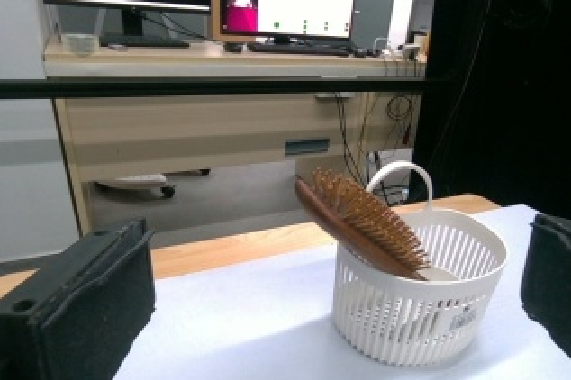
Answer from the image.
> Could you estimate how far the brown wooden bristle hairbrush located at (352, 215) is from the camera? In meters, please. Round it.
About 0.28 meters.
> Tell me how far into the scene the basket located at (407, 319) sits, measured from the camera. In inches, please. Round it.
Depth: 13 inches.
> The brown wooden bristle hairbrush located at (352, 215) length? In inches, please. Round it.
Probably 4 inches.
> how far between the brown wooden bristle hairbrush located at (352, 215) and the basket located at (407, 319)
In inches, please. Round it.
They're about 4 inches apart.
